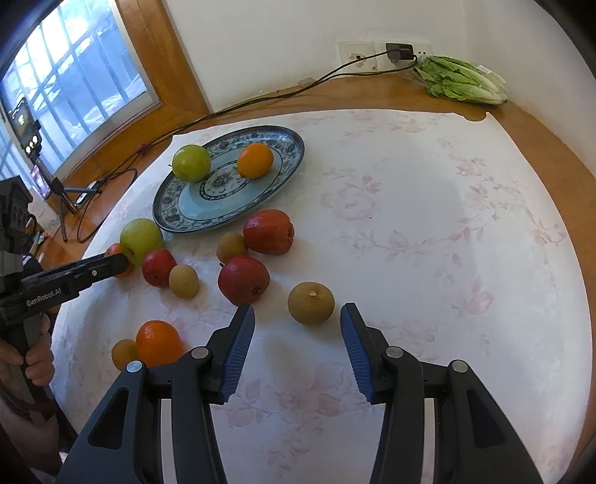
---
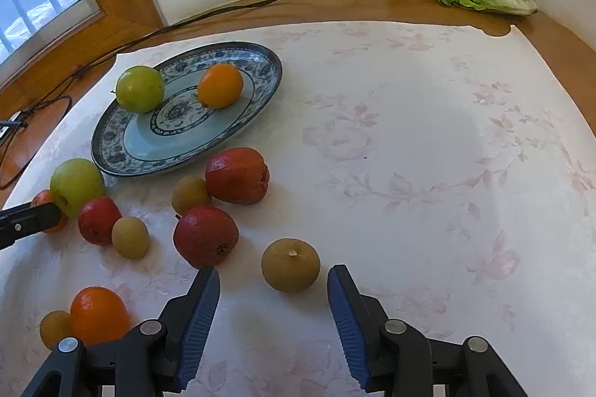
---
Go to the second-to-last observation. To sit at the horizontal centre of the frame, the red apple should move right.
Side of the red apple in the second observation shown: left.
